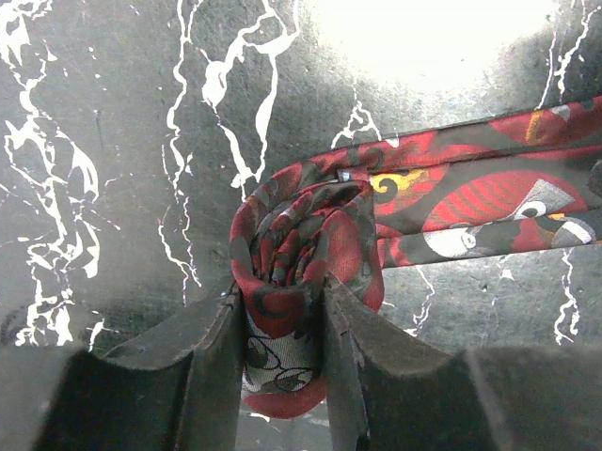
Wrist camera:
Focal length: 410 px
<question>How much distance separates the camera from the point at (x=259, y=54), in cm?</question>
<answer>19.1 cm.</answer>
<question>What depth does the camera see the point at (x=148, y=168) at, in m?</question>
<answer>0.215 m.</answer>
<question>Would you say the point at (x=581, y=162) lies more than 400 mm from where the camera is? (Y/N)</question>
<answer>N.</answer>
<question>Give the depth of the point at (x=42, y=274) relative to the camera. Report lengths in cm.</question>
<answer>24.5 cm.</answer>
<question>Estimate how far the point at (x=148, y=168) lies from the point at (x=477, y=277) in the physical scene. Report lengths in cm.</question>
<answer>18.5 cm.</answer>
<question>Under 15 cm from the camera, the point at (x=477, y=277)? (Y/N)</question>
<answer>N.</answer>
